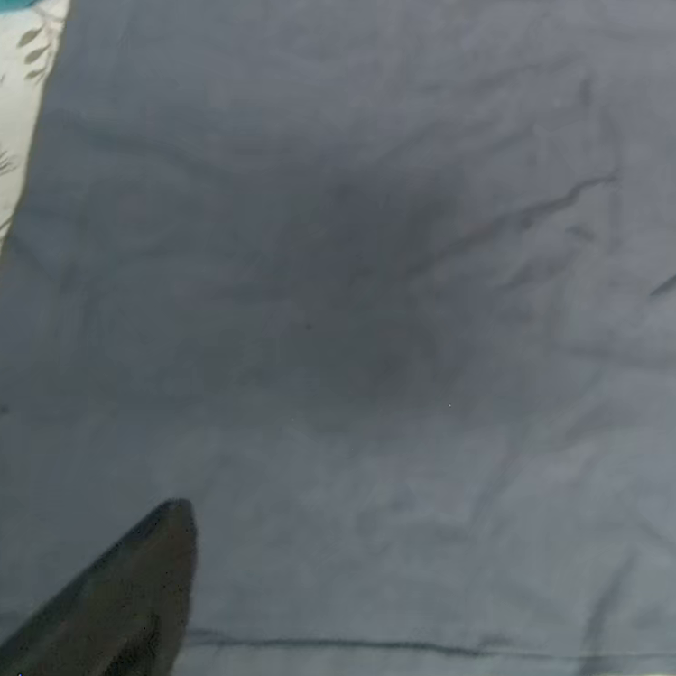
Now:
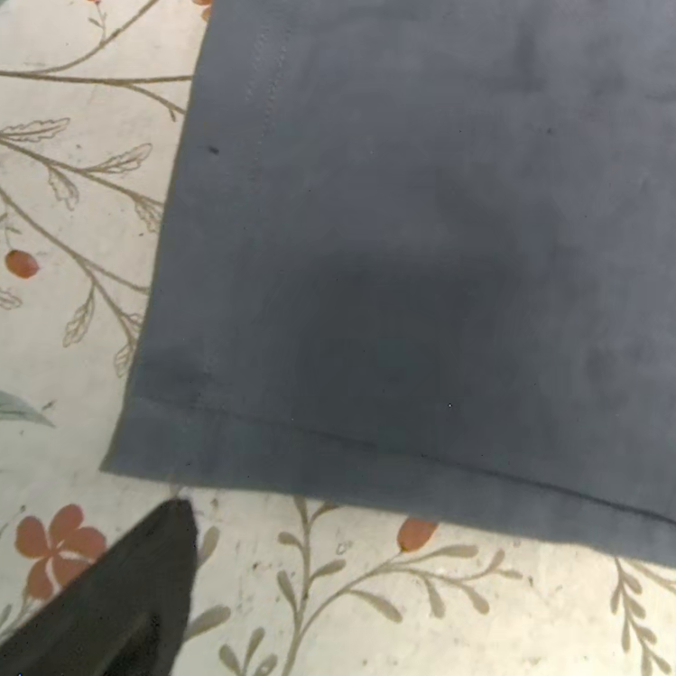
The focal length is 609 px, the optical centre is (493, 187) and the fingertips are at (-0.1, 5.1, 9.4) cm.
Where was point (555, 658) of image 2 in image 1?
out of view
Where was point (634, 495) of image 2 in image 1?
[404, 632]
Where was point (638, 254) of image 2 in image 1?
[392, 416]
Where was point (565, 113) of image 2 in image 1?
[319, 306]
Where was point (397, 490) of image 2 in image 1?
out of view
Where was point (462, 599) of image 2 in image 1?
out of view
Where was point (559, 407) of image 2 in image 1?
[330, 568]
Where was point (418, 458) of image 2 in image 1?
[207, 644]
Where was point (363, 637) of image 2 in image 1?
out of view
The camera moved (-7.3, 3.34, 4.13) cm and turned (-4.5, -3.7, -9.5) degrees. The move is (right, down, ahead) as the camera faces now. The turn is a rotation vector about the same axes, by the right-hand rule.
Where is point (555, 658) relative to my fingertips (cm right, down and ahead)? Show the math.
Match in image 1: out of view, so can't triangulate
Depth by eye ≈ 15.2 cm
Right of the camera ≈ 1.6 cm
Down from the camera ≈ 11.0 cm
Offset = (right, down, depth) - fingertips = (1.6, 11.0, 15.2) - (-0.1, 5.1, 9.4) = (1.7, 5.9, 5.8) cm
Between the fingers? no
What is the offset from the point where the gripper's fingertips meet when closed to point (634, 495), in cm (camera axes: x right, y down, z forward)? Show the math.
Match in image 1: (404, 632)
Lens distortion: small
Without the rotation = (404, 632) rotated by (4.5, 3.7, 9.5) degrees = (383, 543)
Parallax in x = 383 - 634 = -251 px
Pixels from centre = 383 - 493 = -110 px
Depth = (focal length * move right - pixels from centre * move ahead) / parallax = (609 * (-7.3) - (-110) * 4.13) / (-251) = (-4445.7 - (-454.3)) / (-251) = -3991.4 / (-251) = 15.9 cm
Right of the camera ≈ 3.7 cm
Down from the camera ≈ 7.5 cm
Offset = (right, down, depth) - fingertips = (3.7, 7.5, 15.9) - (-0.1, 5.1, 9.4) = (3.8, 2.4, 6.5) cm
Between the fingers? no
